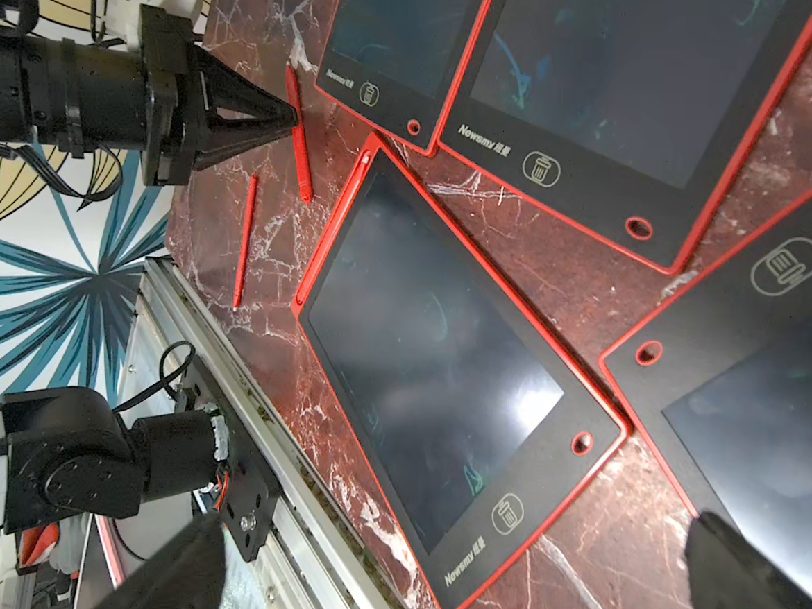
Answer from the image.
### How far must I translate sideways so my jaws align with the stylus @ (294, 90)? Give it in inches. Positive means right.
-5.1

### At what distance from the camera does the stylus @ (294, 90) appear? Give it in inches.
14.7

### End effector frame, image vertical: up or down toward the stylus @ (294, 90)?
up

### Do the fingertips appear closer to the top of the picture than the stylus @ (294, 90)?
no

